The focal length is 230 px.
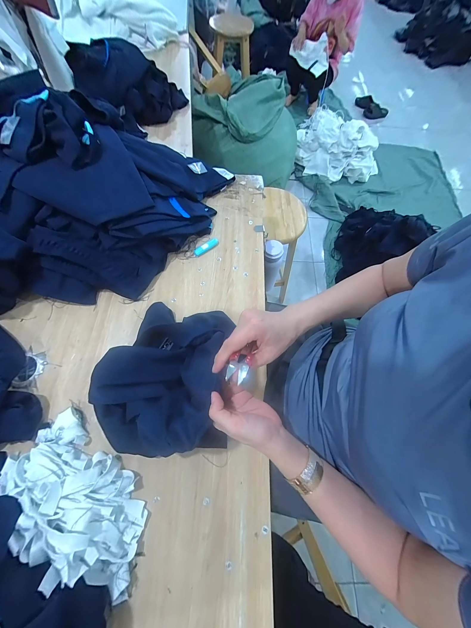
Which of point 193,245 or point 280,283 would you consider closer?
point 193,245

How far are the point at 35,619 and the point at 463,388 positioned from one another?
1.601 feet

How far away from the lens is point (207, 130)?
126.6cm

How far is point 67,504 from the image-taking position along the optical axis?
1.145 ft

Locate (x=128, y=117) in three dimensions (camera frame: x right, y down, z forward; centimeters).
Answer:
(-35.3, -64.8, 74.7)

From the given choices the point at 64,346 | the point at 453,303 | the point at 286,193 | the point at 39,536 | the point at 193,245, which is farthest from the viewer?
the point at 286,193

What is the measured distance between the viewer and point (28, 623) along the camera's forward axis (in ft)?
0.793

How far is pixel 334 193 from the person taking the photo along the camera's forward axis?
168.3 cm

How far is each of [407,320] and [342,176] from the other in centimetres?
194.7

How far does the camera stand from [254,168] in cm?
148.7

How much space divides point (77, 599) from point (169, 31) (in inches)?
69.71

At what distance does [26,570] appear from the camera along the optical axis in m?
0.307

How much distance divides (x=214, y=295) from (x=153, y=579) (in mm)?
506

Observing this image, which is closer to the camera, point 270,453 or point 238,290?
point 270,453

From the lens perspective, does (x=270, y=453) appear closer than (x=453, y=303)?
No

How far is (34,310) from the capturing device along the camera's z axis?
506 mm

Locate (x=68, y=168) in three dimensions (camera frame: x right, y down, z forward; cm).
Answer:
(-31.9, -27.8, 43.3)

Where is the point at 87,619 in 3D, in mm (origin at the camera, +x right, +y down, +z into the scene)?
(-195, 404, 299)

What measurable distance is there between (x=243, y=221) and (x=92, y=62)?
67.2cm

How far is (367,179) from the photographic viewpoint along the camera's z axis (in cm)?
173.4

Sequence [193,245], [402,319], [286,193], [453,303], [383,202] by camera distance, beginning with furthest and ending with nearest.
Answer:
[383,202] > [286,193] > [193,245] > [402,319] > [453,303]

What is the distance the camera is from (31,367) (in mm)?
462

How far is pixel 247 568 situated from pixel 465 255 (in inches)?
20.49
